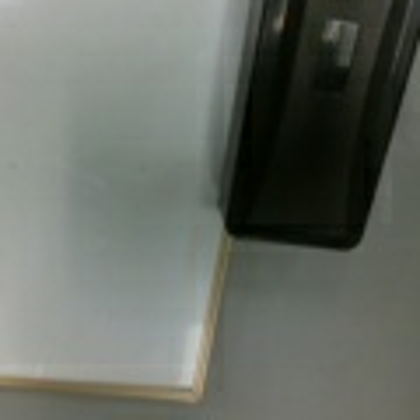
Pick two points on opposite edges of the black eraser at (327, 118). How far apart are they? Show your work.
Actual span ≈ 4.7 cm
Edge pixels: (245, 100), (389, 132)
Span in pixels = √((389 − 245)² + (132 − 100)²) = 148 px
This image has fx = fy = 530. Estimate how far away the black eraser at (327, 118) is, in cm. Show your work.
Depth = focal length × actual span / span in pixels = 530 × 4.7 / 148 = 16.8 cm
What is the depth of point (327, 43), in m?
0.158
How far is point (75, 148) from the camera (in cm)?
19.3
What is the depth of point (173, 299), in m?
0.221
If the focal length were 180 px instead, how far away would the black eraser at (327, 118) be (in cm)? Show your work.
Depth = focal length × actual span / span in pixels = 180 × 4.7 / 148 = 5.7 cm
